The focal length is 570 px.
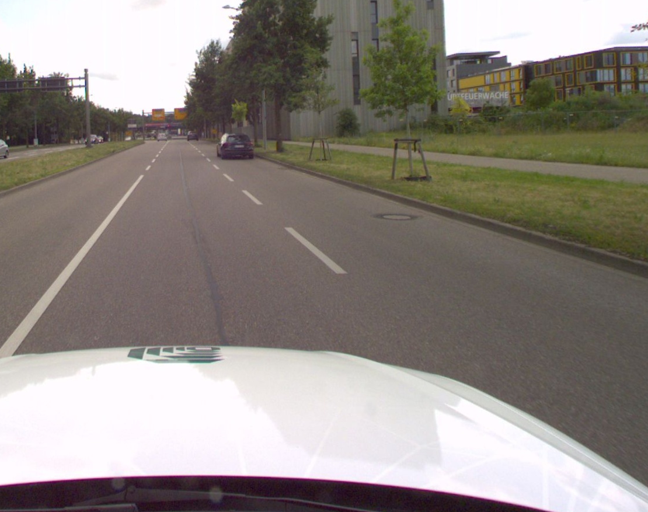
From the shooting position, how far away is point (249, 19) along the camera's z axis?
102ft

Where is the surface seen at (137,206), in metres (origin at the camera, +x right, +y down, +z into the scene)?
(-3.79, -0.89, 11.15)

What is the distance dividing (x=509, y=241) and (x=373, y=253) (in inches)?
81.5

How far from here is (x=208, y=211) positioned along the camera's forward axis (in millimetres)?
10611

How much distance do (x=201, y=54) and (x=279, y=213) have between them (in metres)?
63.0

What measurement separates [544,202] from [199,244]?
22.9 ft

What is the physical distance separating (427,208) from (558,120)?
49.8 m

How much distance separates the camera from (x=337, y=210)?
11244 mm

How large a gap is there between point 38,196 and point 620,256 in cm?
1124

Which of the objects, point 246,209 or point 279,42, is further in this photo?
point 279,42

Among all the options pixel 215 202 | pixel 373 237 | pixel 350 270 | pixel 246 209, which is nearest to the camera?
pixel 350 270

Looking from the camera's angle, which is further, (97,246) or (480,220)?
(480,220)

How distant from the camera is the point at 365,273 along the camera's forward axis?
6.50m

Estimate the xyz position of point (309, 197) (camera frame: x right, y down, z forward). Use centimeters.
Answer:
(-39, -129, 1325)

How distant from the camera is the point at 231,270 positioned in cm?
630

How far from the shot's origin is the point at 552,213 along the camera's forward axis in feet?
33.0

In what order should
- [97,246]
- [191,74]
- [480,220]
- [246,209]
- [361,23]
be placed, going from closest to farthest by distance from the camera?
[97,246], [480,220], [246,209], [361,23], [191,74]

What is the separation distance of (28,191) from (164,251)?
8.78m

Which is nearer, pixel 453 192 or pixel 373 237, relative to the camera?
pixel 373 237

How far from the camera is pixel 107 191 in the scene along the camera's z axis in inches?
549

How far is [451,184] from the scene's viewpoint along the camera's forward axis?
596 inches

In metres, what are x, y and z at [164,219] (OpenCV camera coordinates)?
(-2.76, -0.54, 9.61)

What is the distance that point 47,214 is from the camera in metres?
9.81
